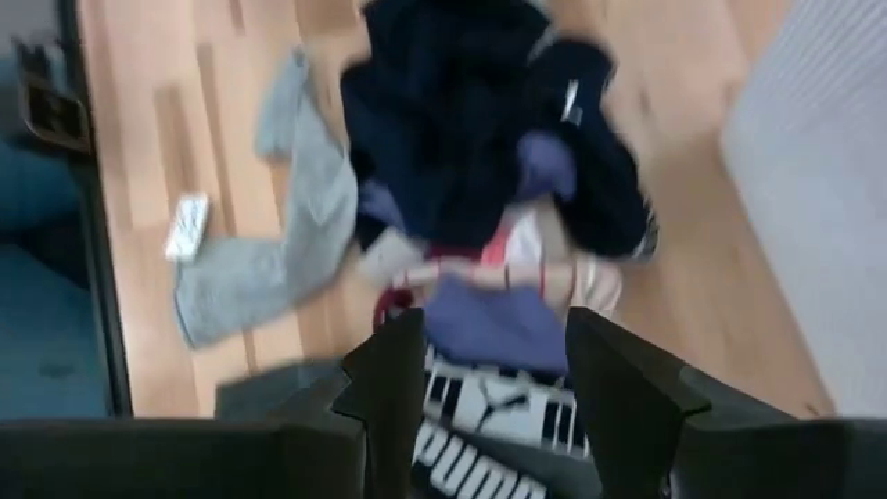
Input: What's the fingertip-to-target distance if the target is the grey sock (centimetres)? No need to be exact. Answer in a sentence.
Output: The distance separating the grey sock from the fingertips is 25 centimetres.
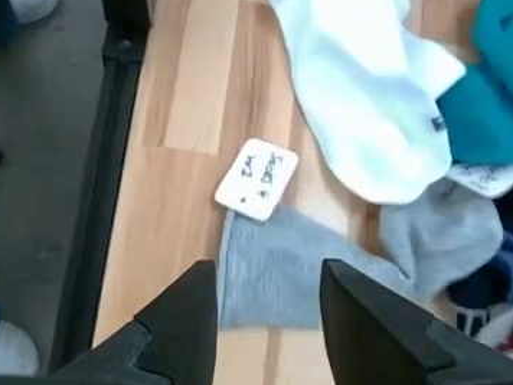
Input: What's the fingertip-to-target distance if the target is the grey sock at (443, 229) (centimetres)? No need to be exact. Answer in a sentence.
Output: The distance separating the grey sock at (443, 229) from the fingertips is 20 centimetres.
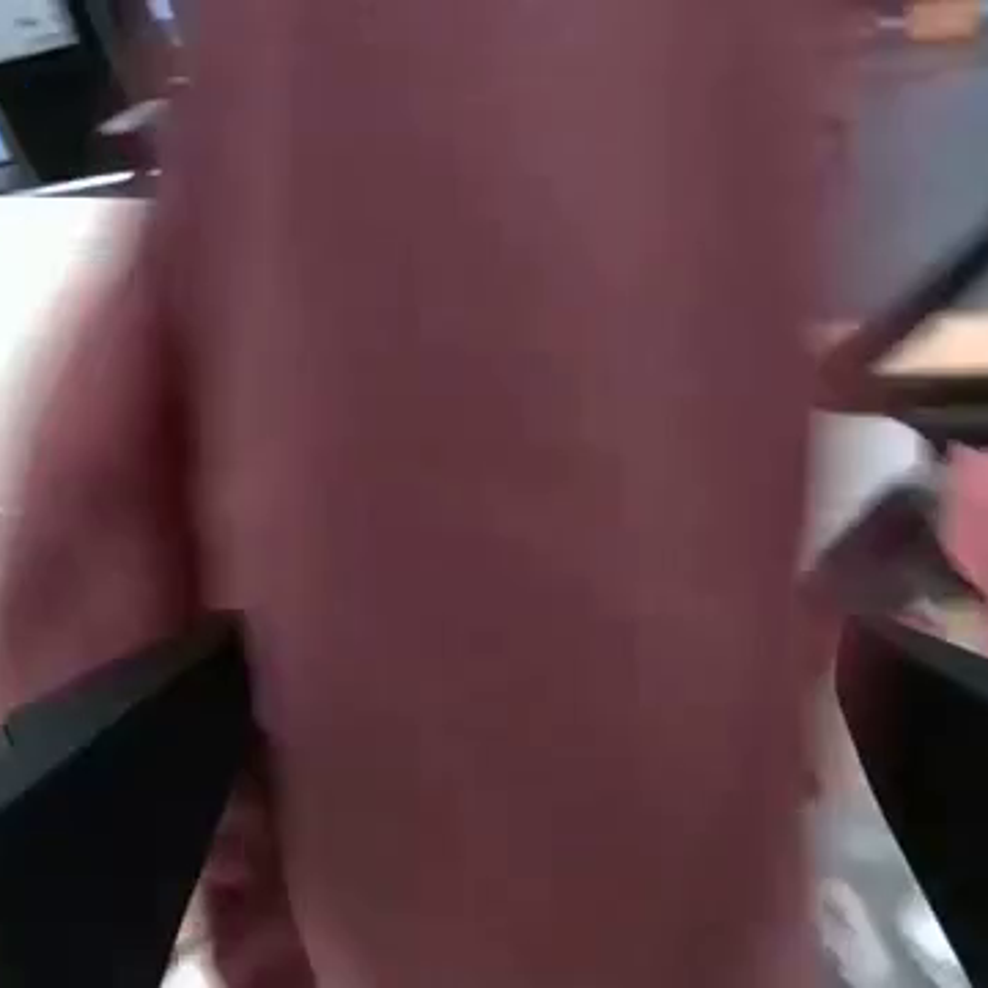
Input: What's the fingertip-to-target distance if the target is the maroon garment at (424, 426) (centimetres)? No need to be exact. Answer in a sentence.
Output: The distance separating the maroon garment from the fingertips is 4 centimetres.
